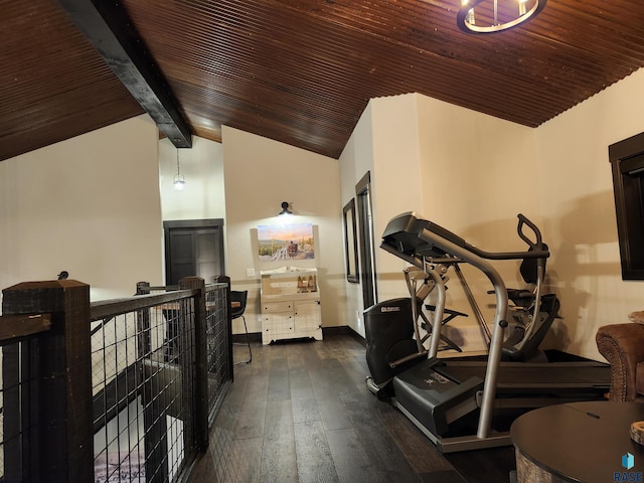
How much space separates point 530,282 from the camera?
399 cm

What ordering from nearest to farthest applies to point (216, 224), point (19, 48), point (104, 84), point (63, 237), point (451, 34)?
1. point (451, 34)
2. point (19, 48)
3. point (104, 84)
4. point (63, 237)
5. point (216, 224)

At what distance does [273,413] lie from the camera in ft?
9.93

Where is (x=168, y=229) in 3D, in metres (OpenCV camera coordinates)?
(-2.85, -0.21, 7.42)

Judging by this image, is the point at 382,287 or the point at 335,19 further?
the point at 382,287

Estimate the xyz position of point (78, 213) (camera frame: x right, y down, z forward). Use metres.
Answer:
(-3.87, -0.44, 6.36)

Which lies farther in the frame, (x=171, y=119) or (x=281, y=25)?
(x=171, y=119)

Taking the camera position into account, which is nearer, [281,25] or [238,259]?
[281,25]

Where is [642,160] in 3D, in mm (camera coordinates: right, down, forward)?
(2433, -615, 3037)

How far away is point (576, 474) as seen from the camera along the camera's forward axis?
1.09 metres

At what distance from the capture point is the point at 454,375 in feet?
9.66

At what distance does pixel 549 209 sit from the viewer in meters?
4.16

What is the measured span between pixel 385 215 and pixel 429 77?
1.37m

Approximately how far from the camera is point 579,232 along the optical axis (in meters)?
3.78

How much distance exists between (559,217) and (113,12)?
15.5 ft

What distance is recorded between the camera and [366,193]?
16.0ft

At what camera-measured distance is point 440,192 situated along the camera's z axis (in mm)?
4090

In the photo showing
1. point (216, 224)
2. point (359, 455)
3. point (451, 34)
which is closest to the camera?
point (359, 455)

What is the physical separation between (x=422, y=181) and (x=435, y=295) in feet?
3.78

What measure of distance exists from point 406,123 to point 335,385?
2683 mm

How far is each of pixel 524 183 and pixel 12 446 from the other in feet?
15.0

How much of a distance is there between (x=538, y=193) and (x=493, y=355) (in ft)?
8.87

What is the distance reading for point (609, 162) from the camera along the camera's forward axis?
3.37 meters
